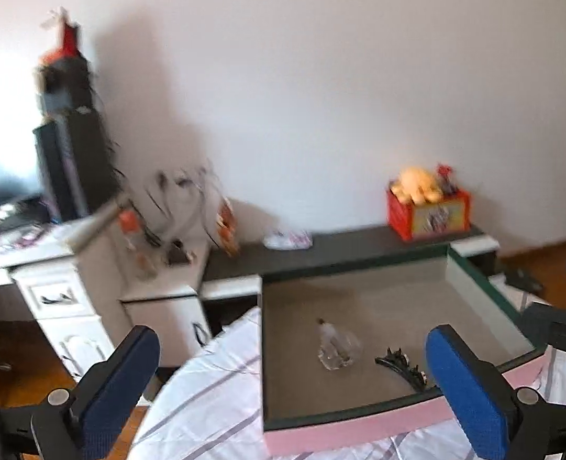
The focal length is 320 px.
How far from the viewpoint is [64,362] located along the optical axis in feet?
3.086

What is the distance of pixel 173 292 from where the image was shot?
104.0cm

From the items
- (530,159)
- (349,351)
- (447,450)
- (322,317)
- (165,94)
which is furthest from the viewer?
(530,159)

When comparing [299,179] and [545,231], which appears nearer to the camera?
[299,179]

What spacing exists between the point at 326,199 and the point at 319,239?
172mm

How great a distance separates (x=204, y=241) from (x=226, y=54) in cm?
78.3

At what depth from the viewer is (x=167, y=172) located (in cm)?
126.0

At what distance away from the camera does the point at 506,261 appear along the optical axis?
1558mm

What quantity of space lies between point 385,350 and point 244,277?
843 millimetres

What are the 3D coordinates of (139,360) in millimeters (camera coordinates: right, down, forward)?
(-46, 41, 89)

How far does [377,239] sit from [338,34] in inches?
33.70

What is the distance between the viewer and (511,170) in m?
1.376

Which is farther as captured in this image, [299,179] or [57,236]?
[299,179]

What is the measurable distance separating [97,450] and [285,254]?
3.936 feet

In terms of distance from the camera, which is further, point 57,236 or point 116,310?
point 116,310

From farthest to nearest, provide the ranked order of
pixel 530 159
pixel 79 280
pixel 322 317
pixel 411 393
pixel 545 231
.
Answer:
1. pixel 545 231
2. pixel 530 159
3. pixel 79 280
4. pixel 322 317
5. pixel 411 393

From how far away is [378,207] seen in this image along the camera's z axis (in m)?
1.391

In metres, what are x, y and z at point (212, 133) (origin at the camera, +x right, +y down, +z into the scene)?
(-0.281, -0.381, 1.222)

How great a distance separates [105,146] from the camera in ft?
3.667

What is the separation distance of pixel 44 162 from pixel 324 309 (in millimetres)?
1025

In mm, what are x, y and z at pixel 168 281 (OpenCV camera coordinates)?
(-411, 183, 1097)

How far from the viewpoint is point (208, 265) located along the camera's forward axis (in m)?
1.242

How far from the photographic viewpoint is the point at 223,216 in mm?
1247
